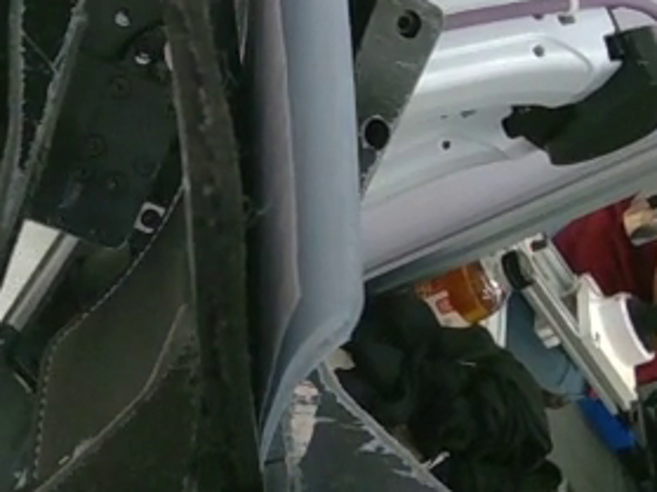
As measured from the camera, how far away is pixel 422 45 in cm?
28.2

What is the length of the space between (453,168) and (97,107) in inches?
12.37

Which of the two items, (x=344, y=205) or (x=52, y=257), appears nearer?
(x=344, y=205)

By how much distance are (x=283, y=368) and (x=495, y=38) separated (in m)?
0.398

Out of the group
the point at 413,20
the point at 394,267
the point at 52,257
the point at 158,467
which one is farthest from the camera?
the point at 394,267

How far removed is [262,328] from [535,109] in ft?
1.512

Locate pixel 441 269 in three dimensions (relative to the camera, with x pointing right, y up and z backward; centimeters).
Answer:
(11.0, -2.2, -103.2)

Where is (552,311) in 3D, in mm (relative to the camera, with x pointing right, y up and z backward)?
(339, -99, -1597)

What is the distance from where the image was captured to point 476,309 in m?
1.083

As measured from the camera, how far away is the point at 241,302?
9.7cm

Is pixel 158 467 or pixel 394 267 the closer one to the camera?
pixel 158 467

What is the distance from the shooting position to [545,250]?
166.0cm

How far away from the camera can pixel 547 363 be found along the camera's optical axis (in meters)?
1.696

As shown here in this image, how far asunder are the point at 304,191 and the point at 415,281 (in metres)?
0.949

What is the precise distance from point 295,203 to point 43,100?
0.151 meters

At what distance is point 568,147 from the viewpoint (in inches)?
21.67

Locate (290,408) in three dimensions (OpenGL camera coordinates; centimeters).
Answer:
(-0.4, -1.5, -9.6)

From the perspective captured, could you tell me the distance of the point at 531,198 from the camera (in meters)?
0.983

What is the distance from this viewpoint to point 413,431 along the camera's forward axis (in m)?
0.985

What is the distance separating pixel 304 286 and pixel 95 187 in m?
0.203

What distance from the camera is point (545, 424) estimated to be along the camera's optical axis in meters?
1.077

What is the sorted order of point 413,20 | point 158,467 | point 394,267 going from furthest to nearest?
point 394,267 → point 413,20 → point 158,467
